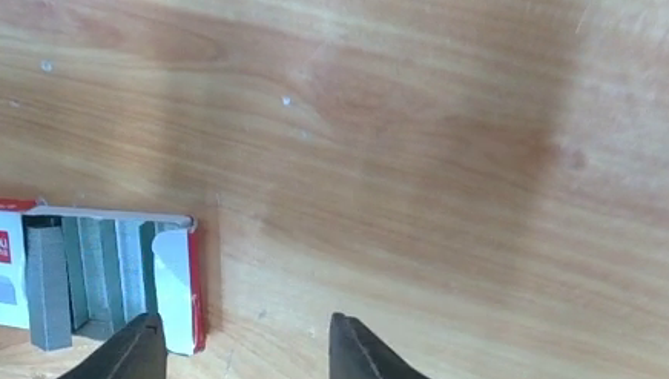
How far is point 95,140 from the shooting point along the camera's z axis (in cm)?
17.7

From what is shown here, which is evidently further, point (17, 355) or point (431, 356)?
point (17, 355)

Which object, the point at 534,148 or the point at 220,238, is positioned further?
the point at 220,238

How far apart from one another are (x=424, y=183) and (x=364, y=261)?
0.03 meters

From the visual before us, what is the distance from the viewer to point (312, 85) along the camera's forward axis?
15.9cm

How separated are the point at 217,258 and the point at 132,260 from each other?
0.080 ft

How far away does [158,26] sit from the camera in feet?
0.54

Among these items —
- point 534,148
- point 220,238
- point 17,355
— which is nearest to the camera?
point 534,148

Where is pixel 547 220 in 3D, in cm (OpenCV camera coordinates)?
(4.7, 0.7, 15.5)

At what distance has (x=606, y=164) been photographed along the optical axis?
14.9cm

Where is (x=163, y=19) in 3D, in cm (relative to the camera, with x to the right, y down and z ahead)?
(-4.3, -4.2, 16.3)

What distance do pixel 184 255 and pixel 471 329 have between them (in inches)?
3.00

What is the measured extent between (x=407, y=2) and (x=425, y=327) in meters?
0.08

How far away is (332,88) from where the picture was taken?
15.8 cm

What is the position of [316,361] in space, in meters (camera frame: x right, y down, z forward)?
(-0.005, 0.048, 0.180)

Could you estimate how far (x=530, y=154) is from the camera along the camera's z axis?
6.00 inches

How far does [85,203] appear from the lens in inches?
7.25

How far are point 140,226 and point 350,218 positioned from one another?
0.06 meters

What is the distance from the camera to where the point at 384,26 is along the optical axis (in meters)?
0.15

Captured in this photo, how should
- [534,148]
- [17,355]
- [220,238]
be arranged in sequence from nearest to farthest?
[534,148] < [220,238] < [17,355]

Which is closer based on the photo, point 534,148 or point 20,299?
point 534,148

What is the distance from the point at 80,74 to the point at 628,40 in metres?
0.13

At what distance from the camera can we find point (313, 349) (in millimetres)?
179
